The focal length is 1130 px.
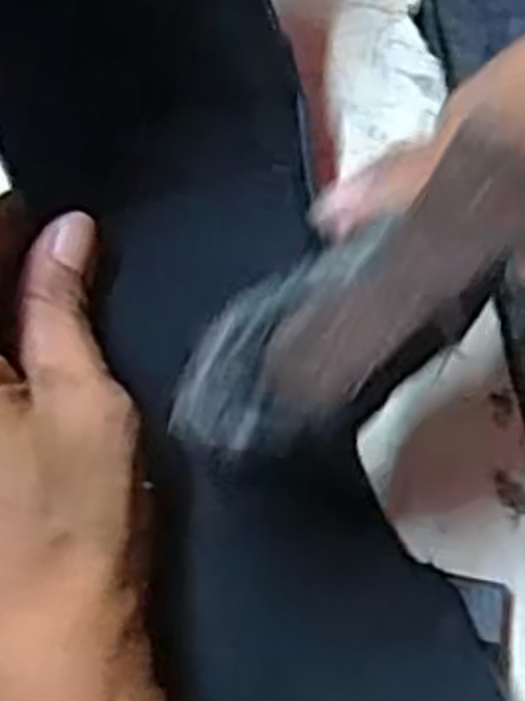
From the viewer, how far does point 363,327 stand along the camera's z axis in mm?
209

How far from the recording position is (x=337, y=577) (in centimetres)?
28.4

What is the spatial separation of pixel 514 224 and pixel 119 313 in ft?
0.43

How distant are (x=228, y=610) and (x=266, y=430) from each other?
7.6 centimetres

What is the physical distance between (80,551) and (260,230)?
0.10m

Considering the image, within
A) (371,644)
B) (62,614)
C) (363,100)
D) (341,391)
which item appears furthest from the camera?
(363,100)

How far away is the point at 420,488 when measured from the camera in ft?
0.98

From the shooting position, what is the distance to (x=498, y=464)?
297 mm

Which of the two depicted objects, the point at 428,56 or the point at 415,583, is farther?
the point at 428,56

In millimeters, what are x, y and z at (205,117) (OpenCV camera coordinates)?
(-15, -61, 293)

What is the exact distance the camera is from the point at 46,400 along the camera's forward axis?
25.5 cm

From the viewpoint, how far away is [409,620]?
0.921 feet

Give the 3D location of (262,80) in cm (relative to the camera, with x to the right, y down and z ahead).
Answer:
(0.0, -7.1, 29.2)

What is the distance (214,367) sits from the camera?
8.85 inches

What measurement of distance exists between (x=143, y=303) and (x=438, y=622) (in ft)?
0.35

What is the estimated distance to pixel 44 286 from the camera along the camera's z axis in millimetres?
278

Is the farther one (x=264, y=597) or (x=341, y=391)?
(x=264, y=597)

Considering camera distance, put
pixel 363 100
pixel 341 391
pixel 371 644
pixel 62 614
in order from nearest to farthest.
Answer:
pixel 341 391
pixel 62 614
pixel 371 644
pixel 363 100

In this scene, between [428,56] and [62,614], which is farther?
[428,56]

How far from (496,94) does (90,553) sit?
0.14 metres

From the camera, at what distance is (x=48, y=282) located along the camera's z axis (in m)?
0.28

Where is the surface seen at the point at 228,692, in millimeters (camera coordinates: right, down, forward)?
(-7, 77, 277)
